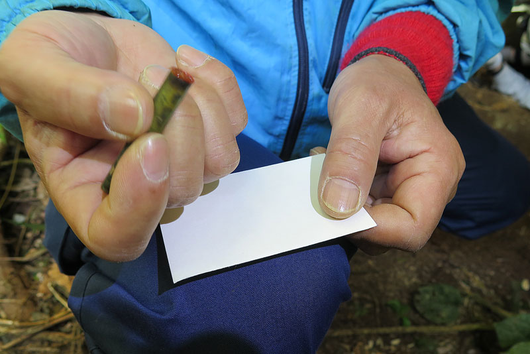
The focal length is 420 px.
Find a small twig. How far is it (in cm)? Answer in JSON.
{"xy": [411, 329], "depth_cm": 31.9}
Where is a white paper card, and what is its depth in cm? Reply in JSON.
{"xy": [254, 220], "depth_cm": 19.2}
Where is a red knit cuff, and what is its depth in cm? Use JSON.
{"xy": [411, 48], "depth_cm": 24.1}
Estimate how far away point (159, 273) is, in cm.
18.3
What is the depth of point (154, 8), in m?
0.243
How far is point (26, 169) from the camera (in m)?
0.377
